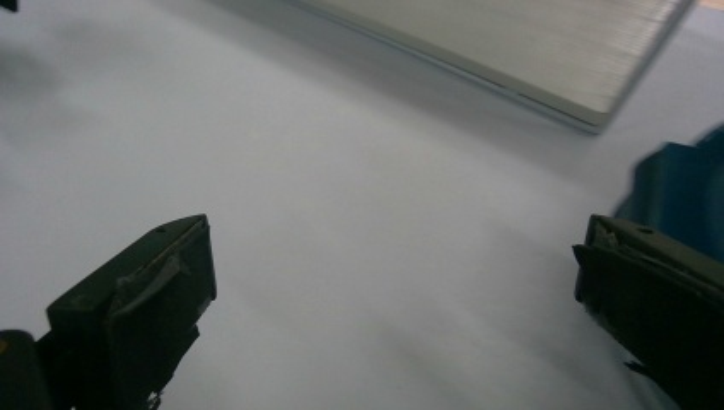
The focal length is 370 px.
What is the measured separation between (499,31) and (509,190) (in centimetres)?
13.1

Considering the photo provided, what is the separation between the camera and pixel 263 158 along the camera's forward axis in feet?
0.74

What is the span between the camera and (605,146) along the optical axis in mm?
220

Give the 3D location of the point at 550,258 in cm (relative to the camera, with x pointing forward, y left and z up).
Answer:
(18.1, -9.3, -2.7)

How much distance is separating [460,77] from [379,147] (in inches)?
3.38

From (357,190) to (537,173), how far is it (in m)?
0.10

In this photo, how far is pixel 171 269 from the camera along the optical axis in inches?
2.78

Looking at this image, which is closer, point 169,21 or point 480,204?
point 480,204

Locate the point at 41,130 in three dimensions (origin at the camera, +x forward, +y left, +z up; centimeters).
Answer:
(24.4, 21.1, 4.9)

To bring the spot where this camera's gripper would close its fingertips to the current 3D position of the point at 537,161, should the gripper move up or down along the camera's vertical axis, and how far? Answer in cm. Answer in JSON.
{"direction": "up", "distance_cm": 3.2}

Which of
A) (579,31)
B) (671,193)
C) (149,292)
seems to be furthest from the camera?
(579,31)

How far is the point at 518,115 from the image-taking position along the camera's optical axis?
0.24 m

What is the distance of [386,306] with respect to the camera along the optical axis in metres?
0.17

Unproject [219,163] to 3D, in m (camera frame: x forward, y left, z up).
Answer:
(0.223, 0.085, 0.025)

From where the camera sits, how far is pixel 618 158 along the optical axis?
215 mm

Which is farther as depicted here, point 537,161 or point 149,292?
point 537,161

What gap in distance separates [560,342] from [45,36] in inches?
16.81

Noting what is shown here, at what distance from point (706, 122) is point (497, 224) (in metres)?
0.16

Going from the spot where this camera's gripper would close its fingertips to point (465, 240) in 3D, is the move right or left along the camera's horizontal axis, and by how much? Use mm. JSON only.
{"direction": "right", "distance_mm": 44}

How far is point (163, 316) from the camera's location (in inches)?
2.66

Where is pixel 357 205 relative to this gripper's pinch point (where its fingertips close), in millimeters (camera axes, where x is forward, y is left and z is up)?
(91, 11, 6)

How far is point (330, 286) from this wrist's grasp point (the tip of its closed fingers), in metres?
0.08

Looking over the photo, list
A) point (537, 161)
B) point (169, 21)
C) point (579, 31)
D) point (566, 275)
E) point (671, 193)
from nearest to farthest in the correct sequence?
point (671, 193)
point (566, 275)
point (537, 161)
point (579, 31)
point (169, 21)

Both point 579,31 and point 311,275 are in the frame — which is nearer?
point 311,275

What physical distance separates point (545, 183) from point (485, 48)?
4.22 inches

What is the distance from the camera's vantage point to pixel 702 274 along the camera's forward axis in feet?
0.20

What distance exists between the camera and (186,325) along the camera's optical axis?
0.247 feet
